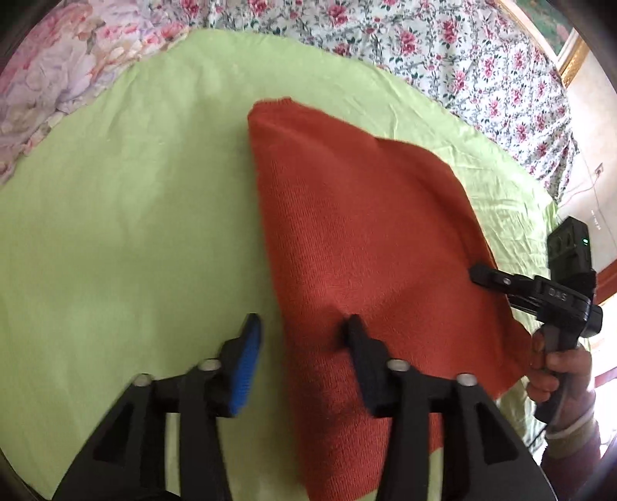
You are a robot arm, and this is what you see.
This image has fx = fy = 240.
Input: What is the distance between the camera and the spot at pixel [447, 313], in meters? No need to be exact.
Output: From the viewpoint of this photo, the spot at pixel [447, 313] is 0.14 meters away.
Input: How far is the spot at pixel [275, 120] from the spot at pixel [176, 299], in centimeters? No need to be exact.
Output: In the real scene, the spot at pixel [275, 120] and the spot at pixel [176, 299] are separated by 16 centimeters, point to point.
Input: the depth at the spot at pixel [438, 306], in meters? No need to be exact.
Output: The distance from the camera to the spot at pixel [438, 306] is 0.14 meters.
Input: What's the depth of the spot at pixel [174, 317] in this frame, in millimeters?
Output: The spot at pixel [174, 317] appears at a camera distance of 121 millimeters.
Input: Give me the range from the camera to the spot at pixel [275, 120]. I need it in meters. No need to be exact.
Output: The depth of the spot at pixel [275, 120] is 0.17 meters.
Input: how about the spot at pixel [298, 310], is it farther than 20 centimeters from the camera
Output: no
